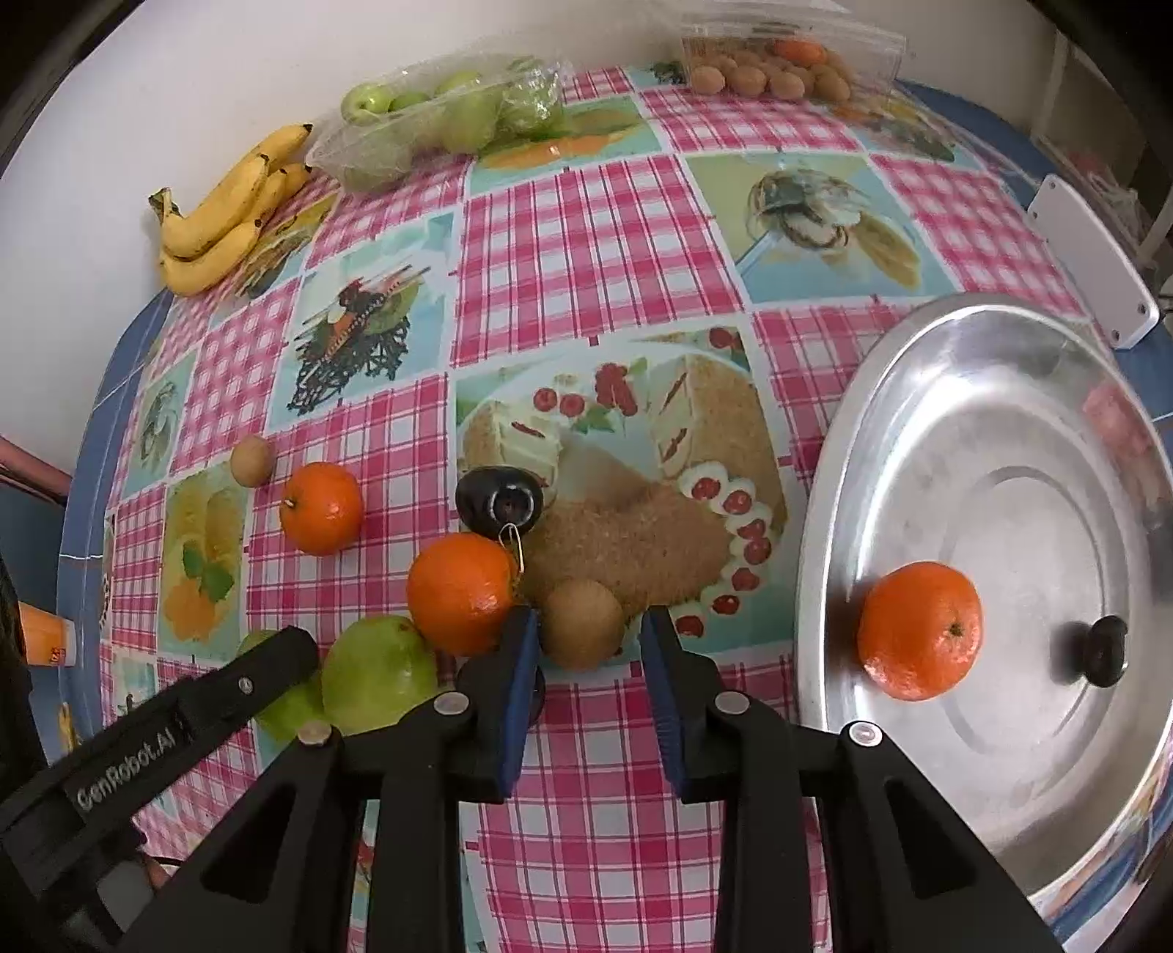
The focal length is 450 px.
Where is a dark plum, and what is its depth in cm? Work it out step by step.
Pixel: (498, 503)
Opposite edges: (457, 483), (539, 517)
Size in the image = √((539 − 457)² + (517 − 483)²) = 89 px
Actual size ≈ 2.8 cm
Depth = focal length × actual size / size in the image = 450 × 2.8 / 89 = 14.2 cm
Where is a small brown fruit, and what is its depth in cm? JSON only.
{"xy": [582, 624], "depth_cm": 12.4}
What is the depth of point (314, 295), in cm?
22.4
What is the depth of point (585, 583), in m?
0.132
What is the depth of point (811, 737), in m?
0.069
